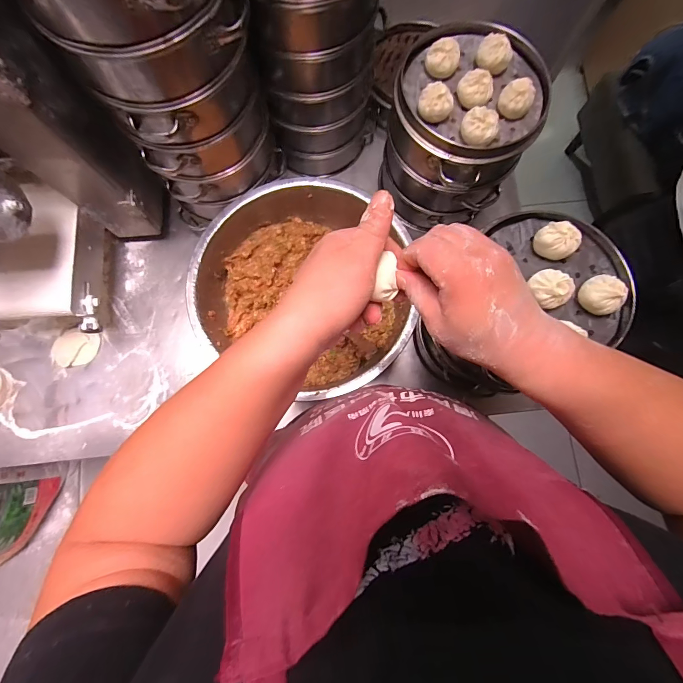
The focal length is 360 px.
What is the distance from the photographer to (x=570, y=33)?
79.3 centimetres

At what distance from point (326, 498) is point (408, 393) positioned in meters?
0.174

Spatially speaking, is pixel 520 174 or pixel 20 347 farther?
pixel 520 174

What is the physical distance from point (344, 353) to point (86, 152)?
1.467ft

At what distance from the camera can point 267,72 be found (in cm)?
50.1

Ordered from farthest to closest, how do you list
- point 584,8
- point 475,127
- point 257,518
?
1. point 584,8
2. point 475,127
3. point 257,518

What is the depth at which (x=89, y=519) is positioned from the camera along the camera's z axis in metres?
0.243

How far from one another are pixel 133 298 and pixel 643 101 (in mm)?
1661

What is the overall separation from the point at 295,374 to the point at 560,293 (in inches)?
11.85

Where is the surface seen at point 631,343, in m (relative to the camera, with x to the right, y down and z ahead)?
(0.741, 0.004, 0.911)

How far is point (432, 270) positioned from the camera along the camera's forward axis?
248 mm

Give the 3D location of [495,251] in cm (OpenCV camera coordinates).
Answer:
(10.5, -6.2, 24.5)

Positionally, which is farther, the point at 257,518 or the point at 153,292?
the point at 153,292

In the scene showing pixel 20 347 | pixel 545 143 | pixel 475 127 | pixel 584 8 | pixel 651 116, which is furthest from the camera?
pixel 545 143

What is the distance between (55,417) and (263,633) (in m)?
0.663

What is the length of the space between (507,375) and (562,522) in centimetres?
9.5

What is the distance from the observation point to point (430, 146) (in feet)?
1.470

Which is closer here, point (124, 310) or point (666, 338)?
point (124, 310)

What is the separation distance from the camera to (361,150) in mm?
709

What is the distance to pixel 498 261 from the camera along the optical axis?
240 millimetres

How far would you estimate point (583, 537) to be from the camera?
201 mm

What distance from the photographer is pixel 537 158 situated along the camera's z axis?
176.7 centimetres

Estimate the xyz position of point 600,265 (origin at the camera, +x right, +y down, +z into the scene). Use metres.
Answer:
(0.303, -0.088, 0.417)
